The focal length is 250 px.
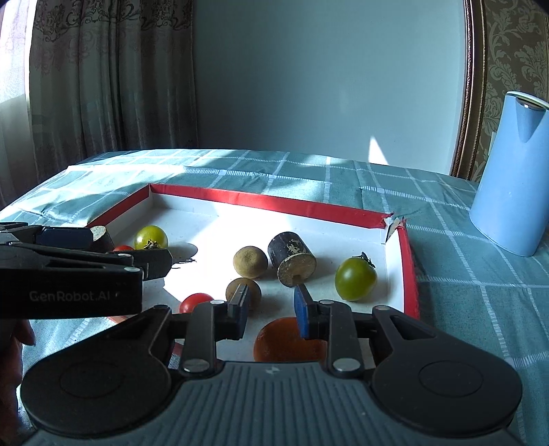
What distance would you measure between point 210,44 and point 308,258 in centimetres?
125.3

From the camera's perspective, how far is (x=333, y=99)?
2.968ft

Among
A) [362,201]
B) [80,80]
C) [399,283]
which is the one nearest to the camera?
[399,283]

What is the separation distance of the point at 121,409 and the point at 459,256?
1.092ft

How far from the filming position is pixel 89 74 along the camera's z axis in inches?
24.55

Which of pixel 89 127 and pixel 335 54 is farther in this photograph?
pixel 335 54

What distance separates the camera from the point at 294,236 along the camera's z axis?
0.22 m

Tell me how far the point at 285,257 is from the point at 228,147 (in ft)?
3.72

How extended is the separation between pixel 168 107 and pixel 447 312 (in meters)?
1.29

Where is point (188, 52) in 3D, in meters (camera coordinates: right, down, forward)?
(-0.423, -0.891, 1.030)

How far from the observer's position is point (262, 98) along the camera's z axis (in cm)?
103.2

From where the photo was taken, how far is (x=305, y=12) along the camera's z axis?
29.85 inches

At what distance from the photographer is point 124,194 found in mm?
374

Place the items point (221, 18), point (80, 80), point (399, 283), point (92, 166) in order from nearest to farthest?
point (399, 283)
point (92, 166)
point (80, 80)
point (221, 18)

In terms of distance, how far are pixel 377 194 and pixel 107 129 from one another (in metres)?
0.96

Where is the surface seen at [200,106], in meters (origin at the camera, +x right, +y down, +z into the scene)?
(-0.364, -0.630, 1.185)

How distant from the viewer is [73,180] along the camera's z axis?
44.7 cm

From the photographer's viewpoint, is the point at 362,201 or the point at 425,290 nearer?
the point at 425,290

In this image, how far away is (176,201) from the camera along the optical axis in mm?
322

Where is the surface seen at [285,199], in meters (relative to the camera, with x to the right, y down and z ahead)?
(0.015, -0.031, 0.281)

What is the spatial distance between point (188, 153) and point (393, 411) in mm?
604

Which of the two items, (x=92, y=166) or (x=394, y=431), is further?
(x=92, y=166)

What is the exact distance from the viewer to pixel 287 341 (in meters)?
0.14
